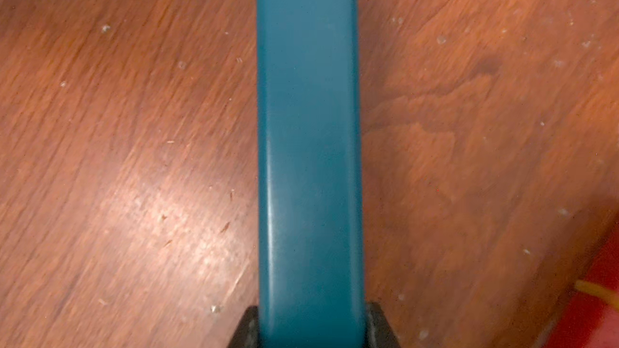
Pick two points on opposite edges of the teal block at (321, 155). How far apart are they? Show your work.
Physical size ≈ 2.6 cm
Endpoints: (258, 156), (360, 155)
Size in the image = √((360 - 258)² + (156 - 155)²) = 102 px
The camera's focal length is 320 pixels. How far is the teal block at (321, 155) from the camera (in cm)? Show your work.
Distance = focal length × physical size / size in the image = 320 × 2.6 / 102 = 8.2 cm
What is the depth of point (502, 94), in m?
0.117
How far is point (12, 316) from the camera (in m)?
0.114
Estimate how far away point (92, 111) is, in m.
0.117
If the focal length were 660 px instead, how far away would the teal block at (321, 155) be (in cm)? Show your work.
Distance = focal length × physical size / size in the image = 660 × 2.6 / 102 = 16.8 cm
